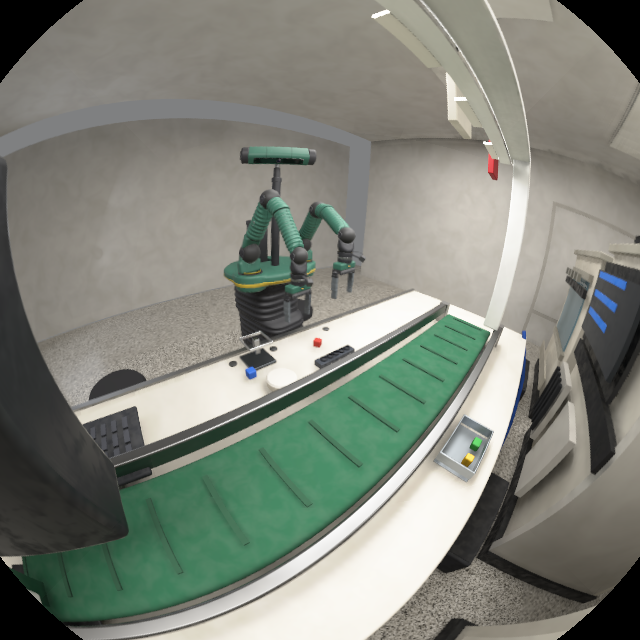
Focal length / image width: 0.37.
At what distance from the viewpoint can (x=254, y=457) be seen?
0.552 m

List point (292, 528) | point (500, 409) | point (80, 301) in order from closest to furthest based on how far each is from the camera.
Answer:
point (292, 528) → point (500, 409) → point (80, 301)

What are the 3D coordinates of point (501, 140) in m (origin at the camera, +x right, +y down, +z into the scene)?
(0.761, -0.753, 0.594)

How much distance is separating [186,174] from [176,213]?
2.293ft

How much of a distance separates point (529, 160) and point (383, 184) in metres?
4.220

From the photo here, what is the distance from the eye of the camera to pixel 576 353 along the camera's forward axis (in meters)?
0.972

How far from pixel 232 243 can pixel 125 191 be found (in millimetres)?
2268

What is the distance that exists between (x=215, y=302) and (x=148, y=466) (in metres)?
3.574

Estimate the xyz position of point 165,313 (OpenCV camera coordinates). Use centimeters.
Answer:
(-243.9, -10.3, 324.8)

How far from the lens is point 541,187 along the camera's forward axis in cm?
214.6

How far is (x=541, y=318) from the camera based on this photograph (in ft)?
8.998

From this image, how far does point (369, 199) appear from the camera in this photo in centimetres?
475.7

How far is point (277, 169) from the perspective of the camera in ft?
3.609

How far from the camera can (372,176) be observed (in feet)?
14.746

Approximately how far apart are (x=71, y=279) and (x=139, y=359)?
2.225 metres

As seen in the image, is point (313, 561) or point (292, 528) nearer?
point (313, 561)

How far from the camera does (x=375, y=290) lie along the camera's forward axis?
4.612m

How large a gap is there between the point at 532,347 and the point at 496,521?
3.186m

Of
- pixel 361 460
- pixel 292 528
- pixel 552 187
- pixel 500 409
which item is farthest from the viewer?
pixel 552 187

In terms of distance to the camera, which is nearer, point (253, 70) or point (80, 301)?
point (253, 70)

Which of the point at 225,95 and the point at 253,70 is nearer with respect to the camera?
the point at 253,70

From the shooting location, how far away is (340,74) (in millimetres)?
1645

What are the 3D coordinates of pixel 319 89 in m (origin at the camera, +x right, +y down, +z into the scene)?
(-0.006, -2.920, 2.041)
